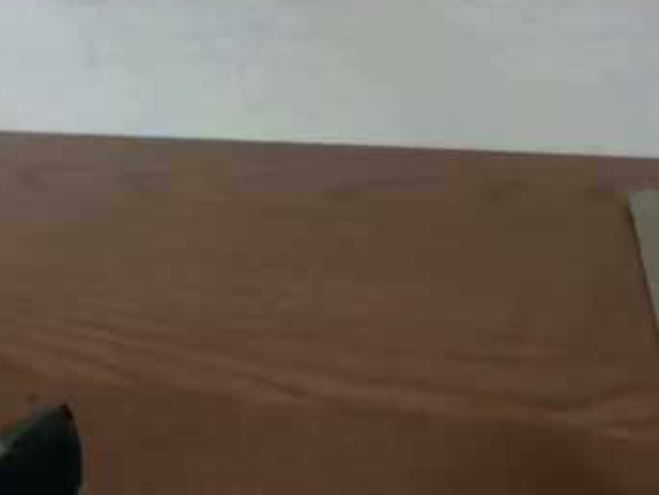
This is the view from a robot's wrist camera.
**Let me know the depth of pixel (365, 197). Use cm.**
52.9

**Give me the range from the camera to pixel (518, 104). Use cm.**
55.7

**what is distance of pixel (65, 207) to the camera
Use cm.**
54.6

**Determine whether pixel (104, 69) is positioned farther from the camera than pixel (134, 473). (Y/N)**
Y.

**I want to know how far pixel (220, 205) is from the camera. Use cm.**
53.2

